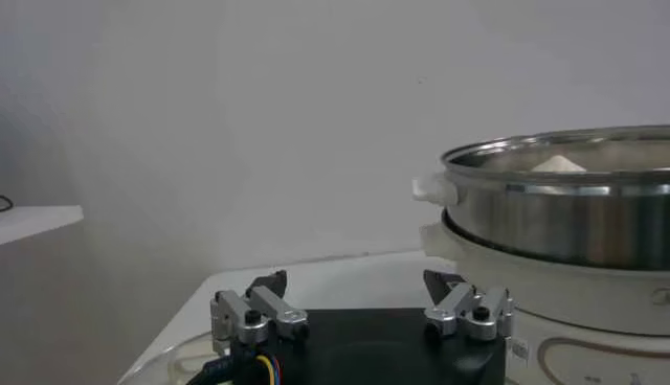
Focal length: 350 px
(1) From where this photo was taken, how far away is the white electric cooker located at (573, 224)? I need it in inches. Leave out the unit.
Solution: 9.8
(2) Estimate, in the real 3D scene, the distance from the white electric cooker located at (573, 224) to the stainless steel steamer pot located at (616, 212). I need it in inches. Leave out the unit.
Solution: 1.0
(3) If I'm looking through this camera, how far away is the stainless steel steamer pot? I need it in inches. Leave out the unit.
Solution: 9.2
